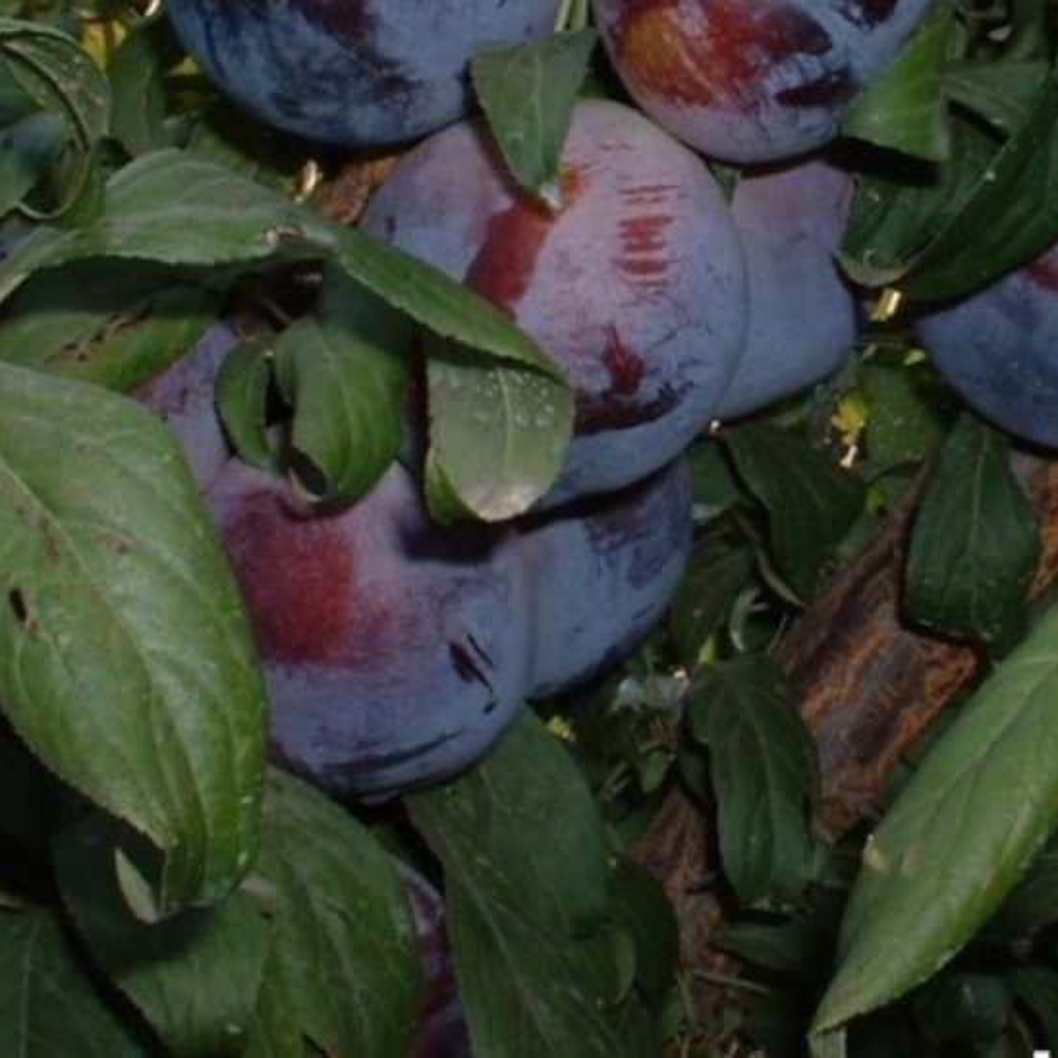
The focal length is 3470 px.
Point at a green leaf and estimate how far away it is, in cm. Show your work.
Position in the image: (263, 240)
Endpoints: (31, 234), (553, 367)
Span in the image = sqrt((553 - 31)**2 + (367 - 234)**2) = 539 px
Real span ~ 6.3 cm
Depth = focal length * real span / span in the image = 3470 * 6.3 / 539 = 40.6 cm
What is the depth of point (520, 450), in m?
0.43
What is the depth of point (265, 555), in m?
0.47
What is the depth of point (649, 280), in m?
0.45
